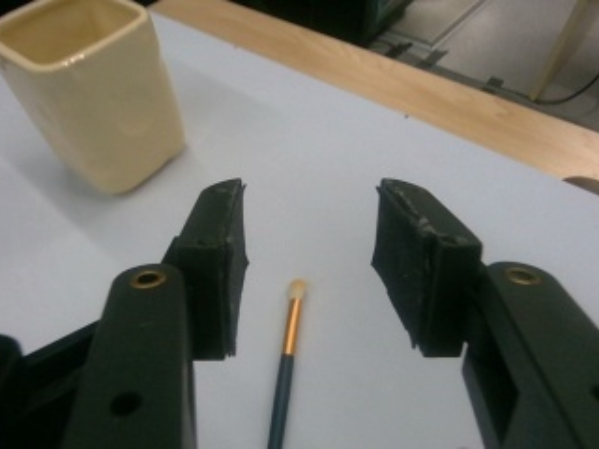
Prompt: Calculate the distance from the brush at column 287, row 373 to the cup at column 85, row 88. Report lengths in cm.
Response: 19.7 cm.

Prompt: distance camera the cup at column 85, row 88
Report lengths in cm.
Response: 22.8 cm.

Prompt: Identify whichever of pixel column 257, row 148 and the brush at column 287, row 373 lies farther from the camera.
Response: Pixel column 257, row 148.

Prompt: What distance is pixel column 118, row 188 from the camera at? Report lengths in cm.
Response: 29.3 cm.

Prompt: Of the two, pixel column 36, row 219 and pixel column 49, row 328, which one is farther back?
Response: Pixel column 36, row 219.

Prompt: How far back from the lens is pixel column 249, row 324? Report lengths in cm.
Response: 24.1 cm.

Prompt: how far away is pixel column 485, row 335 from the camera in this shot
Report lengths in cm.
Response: 7.5 cm.

